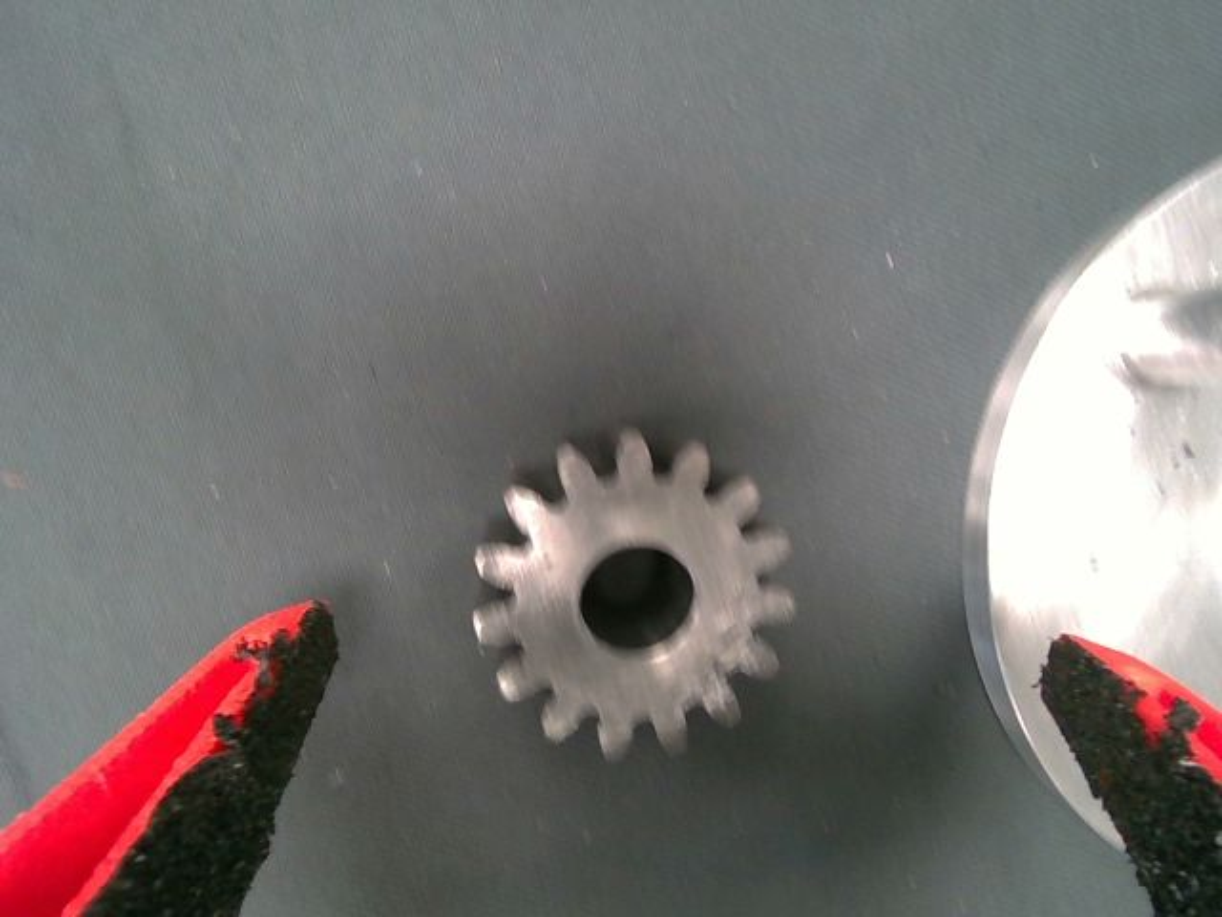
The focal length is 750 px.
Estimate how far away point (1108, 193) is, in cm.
12.3
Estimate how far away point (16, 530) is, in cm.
10.7
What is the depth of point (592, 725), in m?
0.121
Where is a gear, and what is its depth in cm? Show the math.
Position in the image: (663, 669)
Opposite edges: (618, 446), (643, 720)
Span in the image = √((643 - 618)² + (720 - 446)²) = 275 px
Real span ≈ 3.9 cm
Distance = focal length · real span / span in the image = 750 · 3.9 / 275 = 10.6 cm
